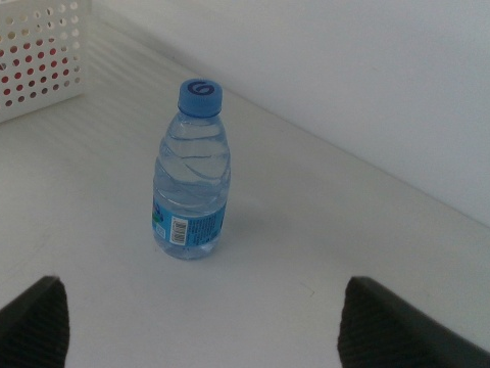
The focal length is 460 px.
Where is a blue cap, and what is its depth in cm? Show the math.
Pixel: (201, 93)
Edges: (179, 98), (222, 98)
Size in the image = 222 - 179 = 43 px
Physical size: about 3.1 cm
Depth = focal length * physical size / size in the image = 460 * 3.1 / 43 = 33.2 cm
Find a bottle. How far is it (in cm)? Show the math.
Pixel: (193, 163)
Edges: (155, 165), (230, 173)
Size in the image = sqrt((230 - 155)^2 + (173 - 165)^2) = 75 px
Physical size: about 6.1 cm
Depth = focal length * physical size / size in the image = 460 * 6.1 / 75 = 37.4 cm
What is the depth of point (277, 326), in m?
0.378
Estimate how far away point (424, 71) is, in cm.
47.2
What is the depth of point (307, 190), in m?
0.503
